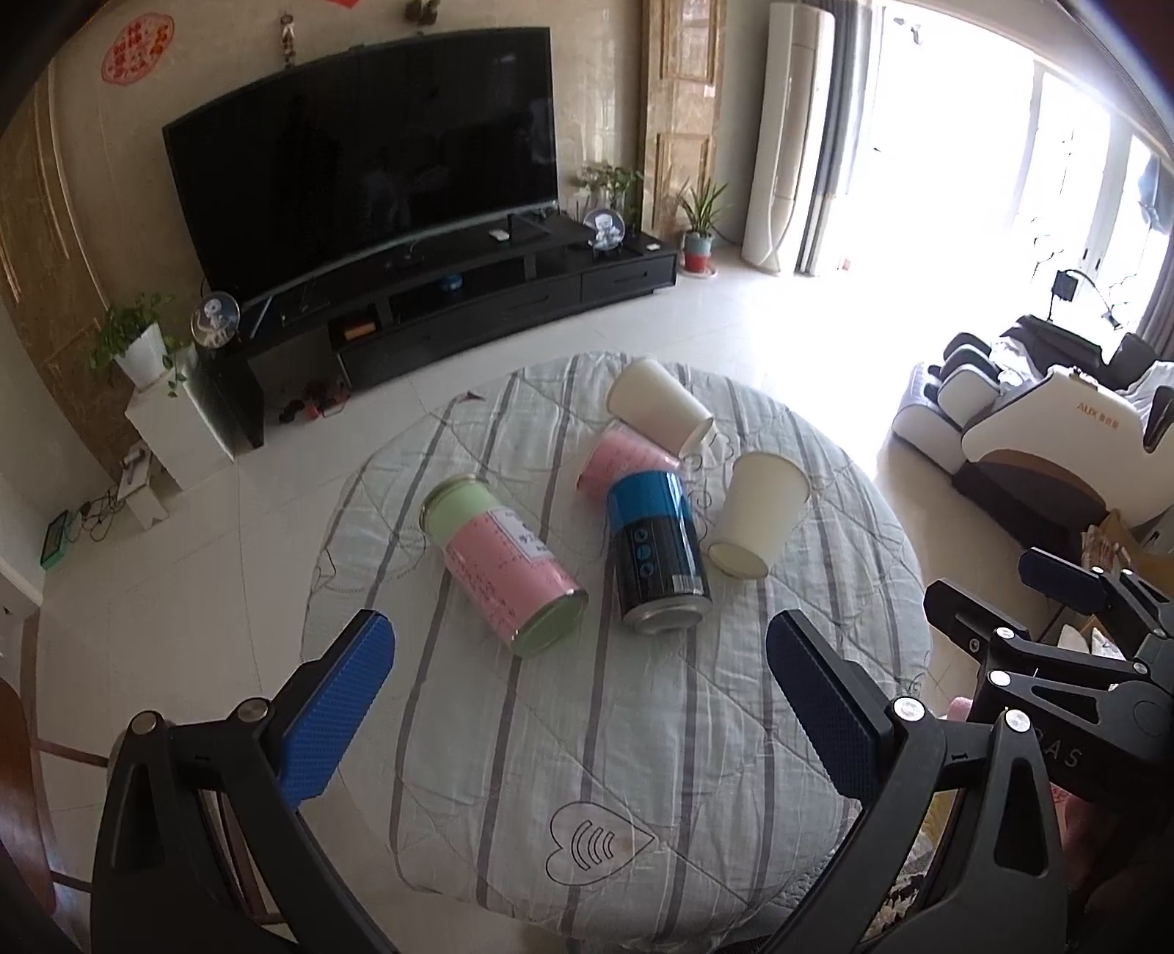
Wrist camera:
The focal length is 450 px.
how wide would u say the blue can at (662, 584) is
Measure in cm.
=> 6.3 centimetres
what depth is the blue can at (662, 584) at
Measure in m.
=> 0.293 metres
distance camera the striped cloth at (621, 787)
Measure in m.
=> 0.254 metres
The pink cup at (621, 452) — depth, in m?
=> 0.368 metres
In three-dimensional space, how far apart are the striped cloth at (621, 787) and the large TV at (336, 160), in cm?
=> 180.1 centimetres
